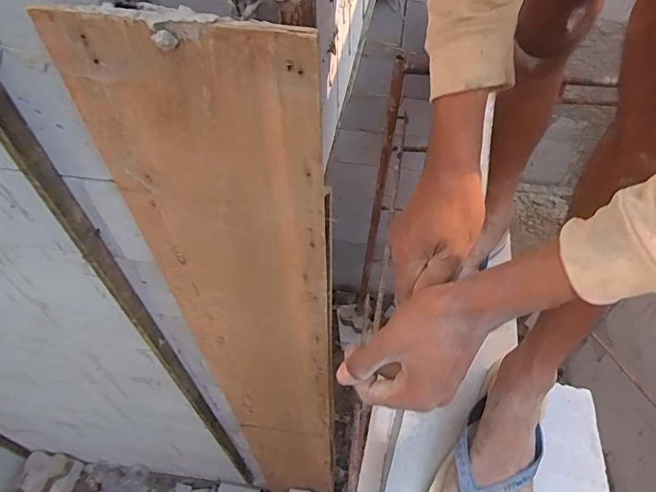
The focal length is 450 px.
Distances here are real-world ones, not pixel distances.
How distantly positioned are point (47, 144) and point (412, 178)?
1237mm

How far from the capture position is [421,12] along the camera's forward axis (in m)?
1.596

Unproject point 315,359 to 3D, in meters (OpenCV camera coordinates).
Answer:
(-0.026, 0.256, 1.034)

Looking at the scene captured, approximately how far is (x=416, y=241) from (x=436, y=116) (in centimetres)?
10.1

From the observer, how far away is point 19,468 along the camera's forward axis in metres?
2.348

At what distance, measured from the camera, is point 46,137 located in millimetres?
651

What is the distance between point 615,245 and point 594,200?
0.470 feet

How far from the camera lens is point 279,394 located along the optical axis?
1187 millimetres

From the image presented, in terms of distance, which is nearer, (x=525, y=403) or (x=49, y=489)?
(x=525, y=403)

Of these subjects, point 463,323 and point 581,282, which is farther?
point 463,323

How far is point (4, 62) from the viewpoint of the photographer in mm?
565

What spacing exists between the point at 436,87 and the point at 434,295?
0.163m

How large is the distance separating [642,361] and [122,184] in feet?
6.433

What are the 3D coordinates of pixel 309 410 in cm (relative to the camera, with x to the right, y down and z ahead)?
(-4.6, 45.0, 126.1)

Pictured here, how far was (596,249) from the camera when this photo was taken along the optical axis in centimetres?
26.8

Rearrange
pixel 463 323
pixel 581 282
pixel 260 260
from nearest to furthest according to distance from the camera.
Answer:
pixel 581 282
pixel 463 323
pixel 260 260

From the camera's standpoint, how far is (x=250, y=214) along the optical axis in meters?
0.671

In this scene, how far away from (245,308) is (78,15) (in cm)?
52.3

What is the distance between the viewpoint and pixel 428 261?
36.2 cm

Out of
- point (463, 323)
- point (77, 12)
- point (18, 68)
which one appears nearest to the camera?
point (463, 323)

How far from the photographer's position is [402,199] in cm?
167.5

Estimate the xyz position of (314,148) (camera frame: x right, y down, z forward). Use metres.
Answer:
(-0.015, -0.119, 0.548)

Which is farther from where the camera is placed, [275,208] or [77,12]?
[275,208]
